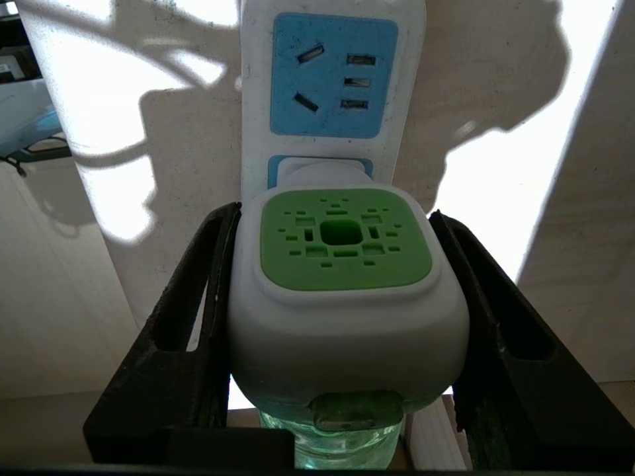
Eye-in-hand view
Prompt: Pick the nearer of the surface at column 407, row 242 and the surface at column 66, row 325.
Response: the surface at column 407, row 242

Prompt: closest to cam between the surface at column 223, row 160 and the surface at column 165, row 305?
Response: the surface at column 165, row 305

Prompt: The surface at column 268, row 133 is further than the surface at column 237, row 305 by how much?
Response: 4.9 centimetres

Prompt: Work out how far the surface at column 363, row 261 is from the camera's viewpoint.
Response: 8.4 centimetres

